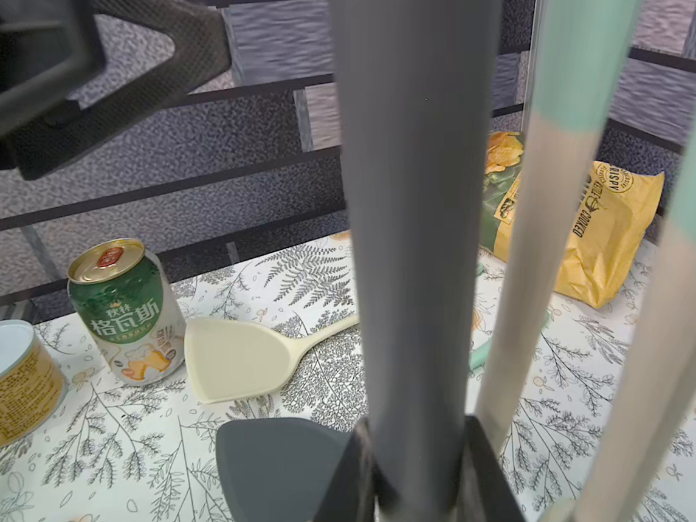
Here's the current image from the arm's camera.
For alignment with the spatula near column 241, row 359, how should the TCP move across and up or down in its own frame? left 15.1cm, down 18.4cm
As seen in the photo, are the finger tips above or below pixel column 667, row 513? above
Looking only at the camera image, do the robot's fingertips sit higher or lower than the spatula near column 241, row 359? lower
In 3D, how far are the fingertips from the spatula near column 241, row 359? 31.1cm
